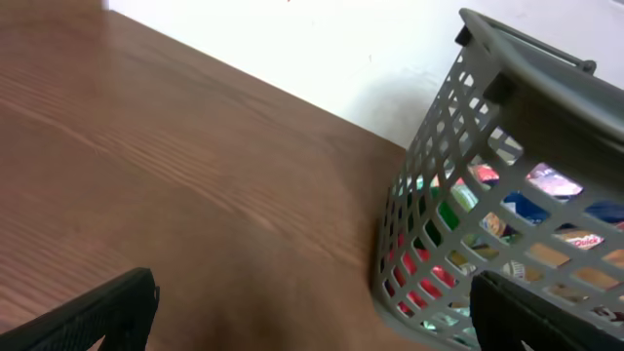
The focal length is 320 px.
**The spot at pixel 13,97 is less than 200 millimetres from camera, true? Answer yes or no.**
No

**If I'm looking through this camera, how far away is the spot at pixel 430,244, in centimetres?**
25.7

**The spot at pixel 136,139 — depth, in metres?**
0.409

